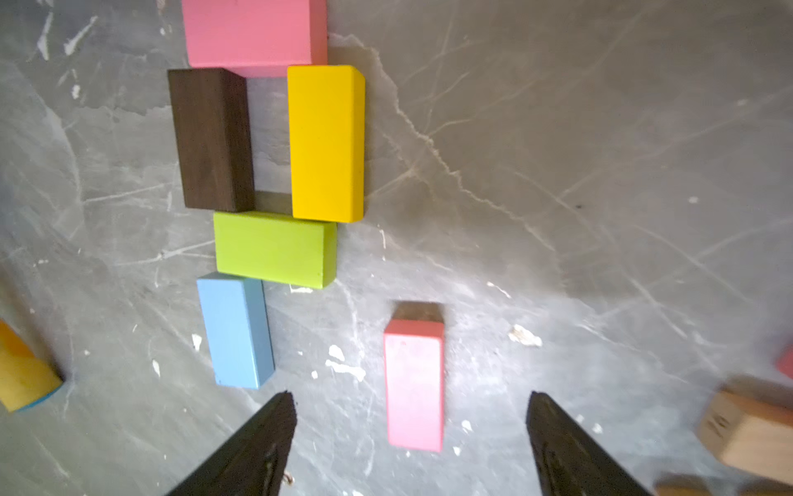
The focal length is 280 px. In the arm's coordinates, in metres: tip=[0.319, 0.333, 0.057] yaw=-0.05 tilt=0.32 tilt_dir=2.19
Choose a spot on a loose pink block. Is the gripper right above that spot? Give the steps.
Loose pink block: at (414, 387)
Going straight down, the gripper lands at: (423, 347)
Gap right in the image ≈ -0.004 m
Gap up in the image ≈ -0.020 m
Image right, in the arm's axes = (cos(yaw), sin(yaw)) = (cos(-0.05), sin(-0.05)) = (0.999, -0.050)
Image up, in the arm's axes = (-sin(yaw), cos(yaw)) = (0.050, 0.999)
Move = gap right × image right + gap up × image up = -0.004 × (0.999, -0.050) + (-0.020) × (0.050, 0.999) = (-0.005, -0.020) m
New position = tip + move = (0.319, 0.333) + (-0.005, -0.020) = (0.314, 0.313) m
Length of the move = √((-0.005)² + (-0.020)²) = 0.021 m
Lined up (within 0.02 m)? 0.021 ≥ 0.02, so no
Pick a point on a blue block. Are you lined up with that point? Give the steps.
Blue block: at (235, 331)
Going straight down, the gripper lands at: (423, 347)
Gap right in the image ≈ -0.102 m
Gap up in the image ≈ -0.003 m
Image right, in the arm's axes = (cos(yaw), sin(yaw)) = (cos(-0.05), sin(-0.05)) = (0.999, -0.050)
Image up, in the arm's axes = (-sin(yaw), cos(yaw)) = (0.050, 0.999)
Move = gap right × image right + gap up × image up = -0.102 × (0.999, -0.050) + (-0.003) × (0.050, 0.999) = (-0.102, 0.002) m
New position = tip + move = (0.319, 0.333) + (-0.102, 0.002) = (0.217, 0.335) m
Length of the move = √((-0.102)² + 0.002²) = 0.102 m
Lined up (within 0.02 m)? 0.102 ≥ 0.02, so no
